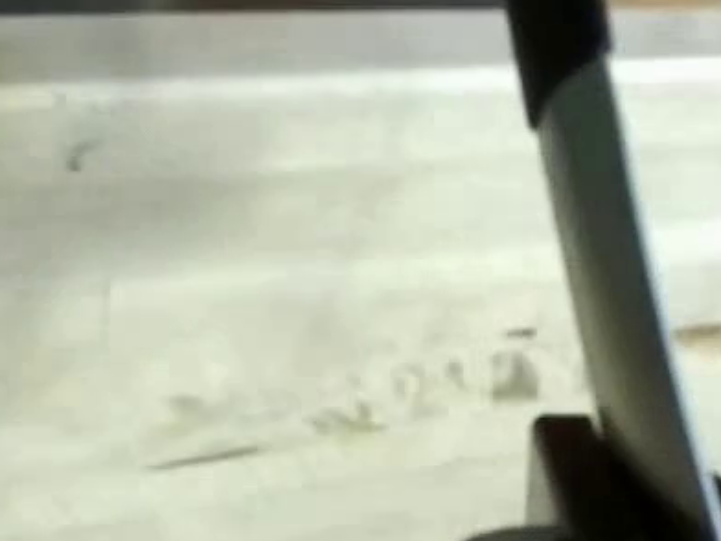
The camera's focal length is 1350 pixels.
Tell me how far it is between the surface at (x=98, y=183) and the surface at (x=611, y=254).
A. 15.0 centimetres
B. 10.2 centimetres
A
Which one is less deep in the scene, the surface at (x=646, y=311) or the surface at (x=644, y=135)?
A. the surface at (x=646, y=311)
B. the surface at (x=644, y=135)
A
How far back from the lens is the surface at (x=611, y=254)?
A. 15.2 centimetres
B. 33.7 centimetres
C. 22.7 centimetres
A
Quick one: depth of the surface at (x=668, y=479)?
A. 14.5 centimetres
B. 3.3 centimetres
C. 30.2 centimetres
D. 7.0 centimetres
A
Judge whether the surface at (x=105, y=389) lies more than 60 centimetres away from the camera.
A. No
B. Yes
A
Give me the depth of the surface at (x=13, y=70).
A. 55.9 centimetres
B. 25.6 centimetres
B
